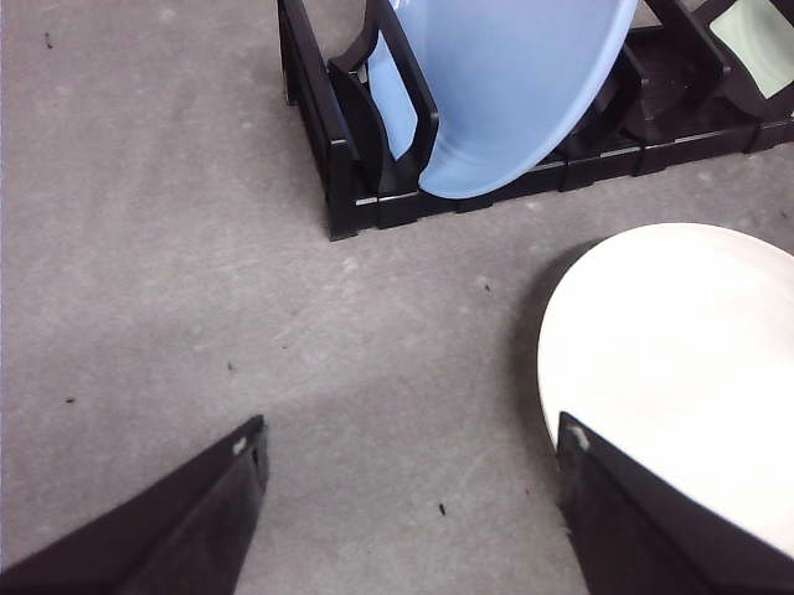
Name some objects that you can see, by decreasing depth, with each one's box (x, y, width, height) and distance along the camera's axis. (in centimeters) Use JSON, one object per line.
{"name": "white plate", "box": [711, 0, 83, 99], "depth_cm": 40.3}
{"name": "black dish rack", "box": [278, 0, 516, 239], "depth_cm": 39.7}
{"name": "white plate", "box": [538, 224, 256, 333], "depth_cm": 32.2}
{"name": "light blue plate", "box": [368, 0, 270, 198], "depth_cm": 29.3}

